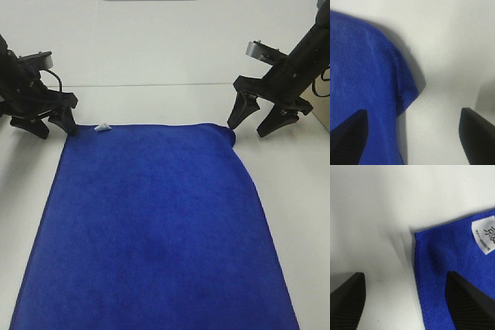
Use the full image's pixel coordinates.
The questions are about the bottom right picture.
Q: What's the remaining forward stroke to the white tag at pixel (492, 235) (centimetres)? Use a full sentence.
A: Along where the gripper points, the separation between its tips and the white tag at pixel (492, 235) is 2.8 cm.
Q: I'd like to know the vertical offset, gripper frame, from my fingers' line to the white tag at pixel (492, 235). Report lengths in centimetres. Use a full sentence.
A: The up/down offset of the white tag at pixel (492, 235) from the tool axis, in the gripper's frame, is 2.7 cm up.
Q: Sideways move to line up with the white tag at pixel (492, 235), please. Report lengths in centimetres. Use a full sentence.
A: Measured sideways from the fingers, the position of the white tag at pixel (492, 235) is 7.1 cm to the right.
